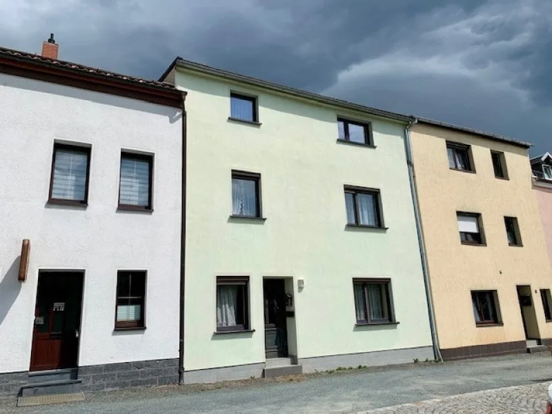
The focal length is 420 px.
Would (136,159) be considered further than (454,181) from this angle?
No

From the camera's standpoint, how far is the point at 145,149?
1158 cm

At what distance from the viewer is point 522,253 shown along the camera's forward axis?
720 inches

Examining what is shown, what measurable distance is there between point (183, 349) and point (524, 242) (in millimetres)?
15769

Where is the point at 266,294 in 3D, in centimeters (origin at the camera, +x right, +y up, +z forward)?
(-29, -270, 1288)

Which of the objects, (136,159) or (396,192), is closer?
(136,159)

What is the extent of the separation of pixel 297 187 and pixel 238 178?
203 cm

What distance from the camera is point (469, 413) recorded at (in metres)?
7.32

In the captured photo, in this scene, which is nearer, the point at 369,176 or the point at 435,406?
the point at 435,406

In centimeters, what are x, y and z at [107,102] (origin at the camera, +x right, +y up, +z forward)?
(-459, 285, 1138)

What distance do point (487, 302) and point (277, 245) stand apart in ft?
32.1

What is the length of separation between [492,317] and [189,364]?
1252 centimetres

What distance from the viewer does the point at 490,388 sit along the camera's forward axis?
375 inches

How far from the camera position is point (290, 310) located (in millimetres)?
12742

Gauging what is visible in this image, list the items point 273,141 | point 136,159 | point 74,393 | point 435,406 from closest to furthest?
point 435,406 < point 74,393 < point 136,159 < point 273,141

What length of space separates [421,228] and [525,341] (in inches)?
258

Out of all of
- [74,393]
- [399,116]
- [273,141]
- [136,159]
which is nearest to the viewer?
[74,393]

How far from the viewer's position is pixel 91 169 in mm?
10742

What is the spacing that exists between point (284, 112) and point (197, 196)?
4.66 m

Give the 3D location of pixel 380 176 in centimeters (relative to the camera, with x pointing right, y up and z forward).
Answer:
(397, 117, 1581)

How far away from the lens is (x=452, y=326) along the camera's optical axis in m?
15.4

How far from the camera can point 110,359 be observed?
9.86 m

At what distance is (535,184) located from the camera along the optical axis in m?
20.2
